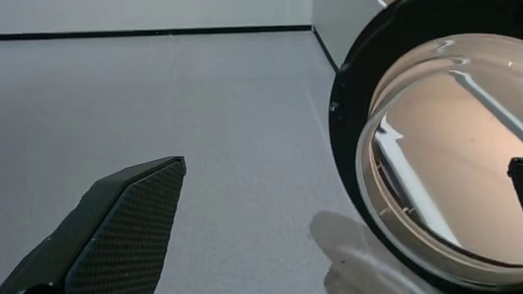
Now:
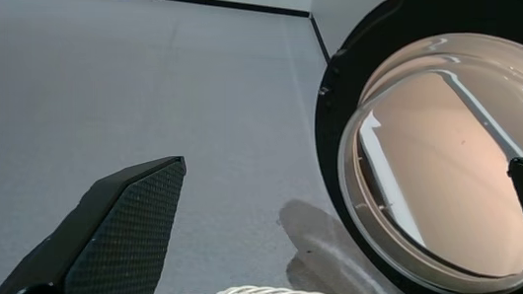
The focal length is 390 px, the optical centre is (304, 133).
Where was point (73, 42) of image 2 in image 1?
[91, 89]
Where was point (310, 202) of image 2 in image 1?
[338, 212]
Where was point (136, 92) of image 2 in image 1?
[156, 128]
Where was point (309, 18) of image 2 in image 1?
[312, 31]
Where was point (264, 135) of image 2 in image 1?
[284, 153]
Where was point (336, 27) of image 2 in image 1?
[339, 36]
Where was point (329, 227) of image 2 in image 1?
[359, 235]
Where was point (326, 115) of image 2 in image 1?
[340, 129]
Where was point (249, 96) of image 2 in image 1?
[264, 116]
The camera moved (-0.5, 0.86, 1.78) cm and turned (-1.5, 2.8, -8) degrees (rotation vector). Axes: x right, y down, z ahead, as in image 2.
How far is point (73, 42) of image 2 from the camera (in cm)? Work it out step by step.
Same point in image 1: (91, 89)
Lens distortion: small
Corrected for the turn = (91, 89) rotated by (1.5, -2.8, 8) degrees = (74, 46)
Disparity in y = 46 - 42 = 4 px, too small to triangulate
Depth ≈ 117.9 cm
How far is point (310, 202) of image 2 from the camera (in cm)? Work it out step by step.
Same point in image 1: (338, 212)
Lens distortion: small
Corrected for the turn = (338, 212) rotated by (1.5, -2.8, 8) degrees = (308, 204)
Disparity in x = 308 - 310 = -2 px, too small to triangulate
Depth ≈ 87.5 cm
